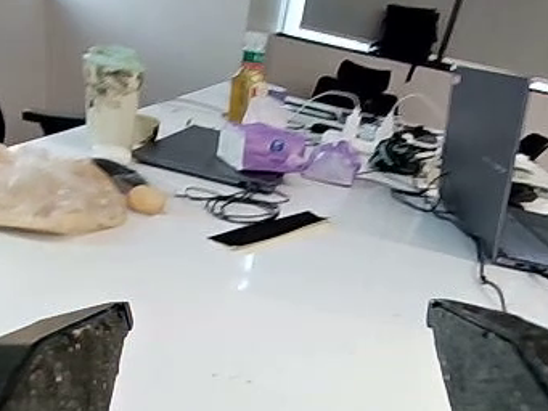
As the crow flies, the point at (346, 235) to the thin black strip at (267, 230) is 11.7 centimetres.
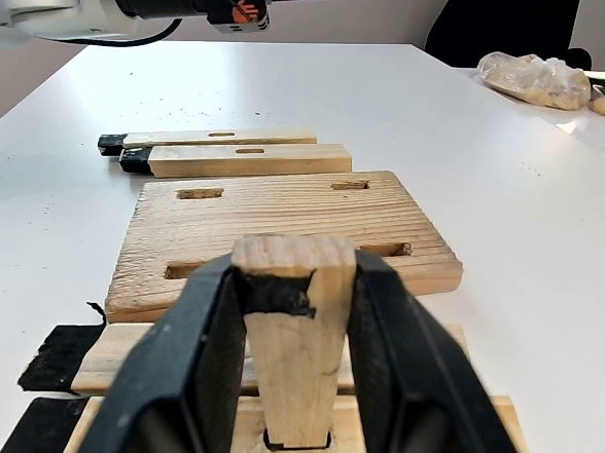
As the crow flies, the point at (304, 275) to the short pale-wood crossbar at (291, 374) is 3.7 centimetres.
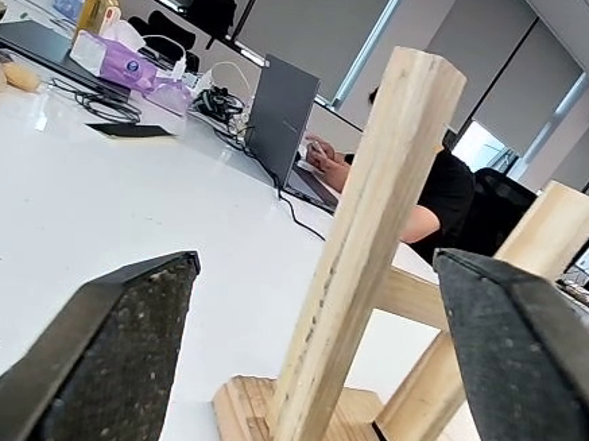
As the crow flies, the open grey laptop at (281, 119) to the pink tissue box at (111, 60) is 34.7 centimetres.
